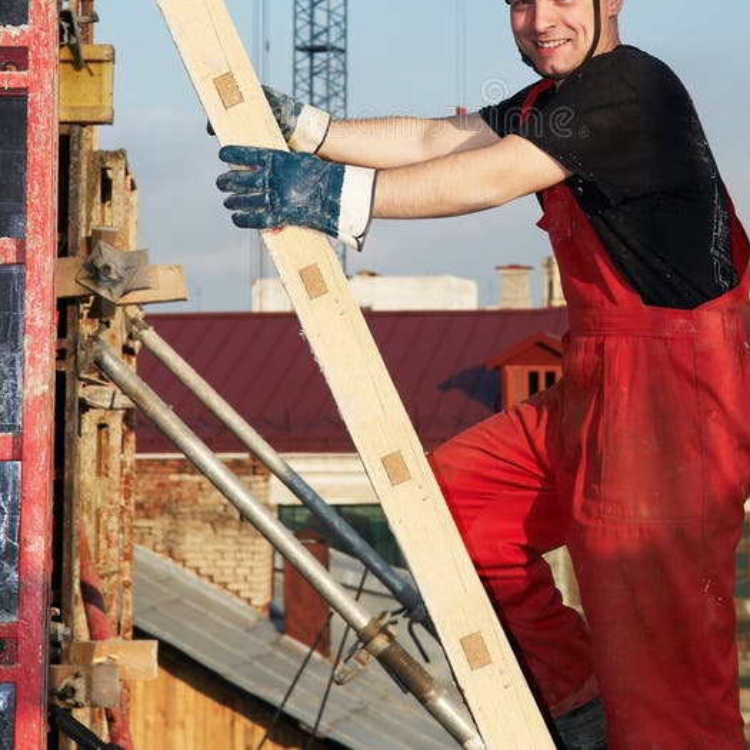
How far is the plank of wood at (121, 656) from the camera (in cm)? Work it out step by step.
Opposite edges: (70, 657), (158, 661)
Actual span ≈ 37.1 cm
Span in pixels = √((158 - 70)² + (661 - 657)²) = 88 px
Focal length ≈ 3170 px
Depth = focal length × actual span / span in pixels = 3170 × 37.1 / 88 = 1336.4 cm
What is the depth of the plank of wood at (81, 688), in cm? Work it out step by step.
Opposite edges: (50, 685), (120, 685)
Actual span ≈ 26.2 cm
Span in pixels = 120 - 50 = 70 px
Depth = focal length × actual span / span in pixels = 3170 × 26.2 / 70 = 1186.5 cm
